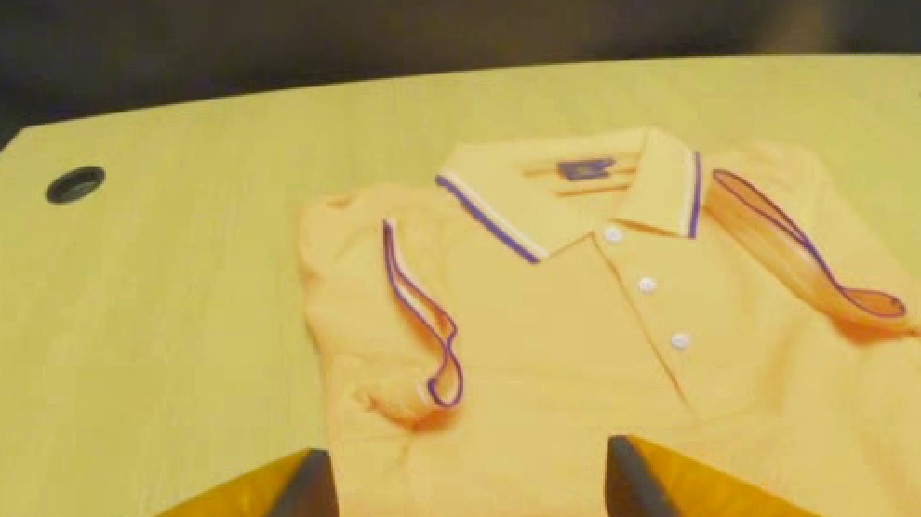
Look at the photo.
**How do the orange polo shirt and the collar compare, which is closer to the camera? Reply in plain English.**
From the camera's viewpoint, the closer of the orange polo shirt and the collar is the orange polo shirt.

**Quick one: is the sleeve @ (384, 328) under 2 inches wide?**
no

